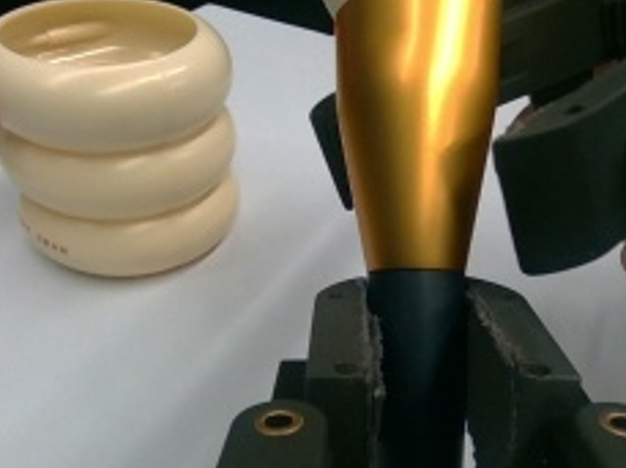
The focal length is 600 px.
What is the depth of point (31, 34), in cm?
26.2
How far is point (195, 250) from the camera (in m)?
0.28
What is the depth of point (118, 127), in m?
0.23
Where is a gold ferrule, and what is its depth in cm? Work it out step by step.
Position in the image: (416, 26)
Edges: (340, 121), (490, 121)
Size in the image = 490 - 340 = 150 px
Actual size: about 2.3 cm
Distance from the camera = focal length * actual size / size in the image = 600 * 2.3 / 150 = 9.2 cm
